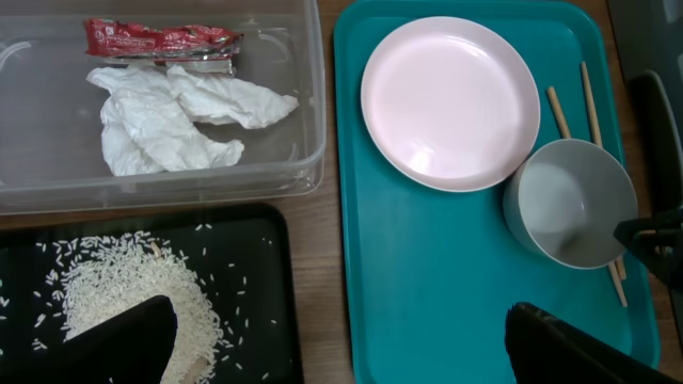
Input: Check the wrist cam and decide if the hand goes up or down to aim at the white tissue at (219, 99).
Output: up
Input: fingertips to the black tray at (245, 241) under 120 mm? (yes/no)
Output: no
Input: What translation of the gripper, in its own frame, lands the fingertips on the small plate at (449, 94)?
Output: 115 mm to the right / 4 mm up / 308 mm forward
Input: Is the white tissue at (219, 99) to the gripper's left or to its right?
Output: left
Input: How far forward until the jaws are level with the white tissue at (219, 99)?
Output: 232 mm
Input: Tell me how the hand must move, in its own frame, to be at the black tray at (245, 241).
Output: 90 mm to the left / 111 mm down / 199 mm forward
